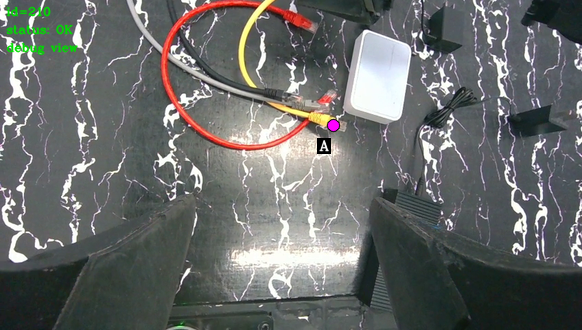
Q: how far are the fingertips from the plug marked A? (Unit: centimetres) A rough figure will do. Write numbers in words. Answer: twenty-one centimetres
